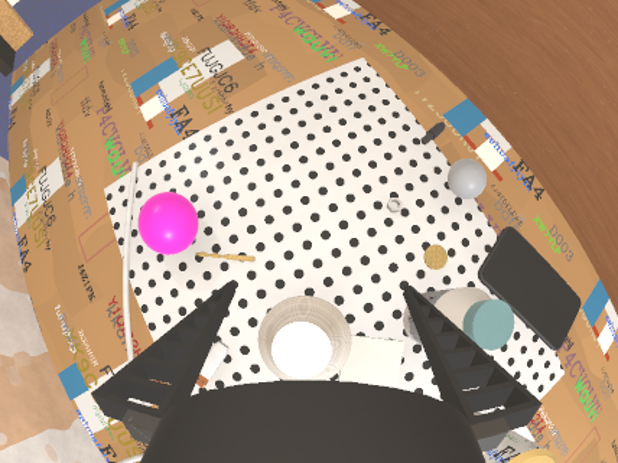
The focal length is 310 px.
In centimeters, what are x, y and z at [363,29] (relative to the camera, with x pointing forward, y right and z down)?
(34.1, 7.3, -26.8)

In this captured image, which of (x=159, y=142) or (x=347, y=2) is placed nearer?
(x=159, y=142)

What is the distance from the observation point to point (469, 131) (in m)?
0.30

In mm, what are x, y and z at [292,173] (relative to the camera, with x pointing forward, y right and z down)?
(294, -16, -56)

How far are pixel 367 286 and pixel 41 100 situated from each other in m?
0.58

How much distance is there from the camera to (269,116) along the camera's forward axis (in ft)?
1.02

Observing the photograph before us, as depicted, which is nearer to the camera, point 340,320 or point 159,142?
point 340,320

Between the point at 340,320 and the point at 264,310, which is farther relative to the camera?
the point at 264,310

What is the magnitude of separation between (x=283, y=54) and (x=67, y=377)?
47.1 cm

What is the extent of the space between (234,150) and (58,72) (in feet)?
1.35

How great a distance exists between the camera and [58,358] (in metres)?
0.25

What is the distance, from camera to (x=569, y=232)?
10.62 inches

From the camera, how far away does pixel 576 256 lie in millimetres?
263

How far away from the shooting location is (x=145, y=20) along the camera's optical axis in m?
0.37

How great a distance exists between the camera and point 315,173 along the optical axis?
0.29m

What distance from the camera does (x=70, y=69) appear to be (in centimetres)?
35.3

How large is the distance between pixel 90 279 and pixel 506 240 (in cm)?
43.9
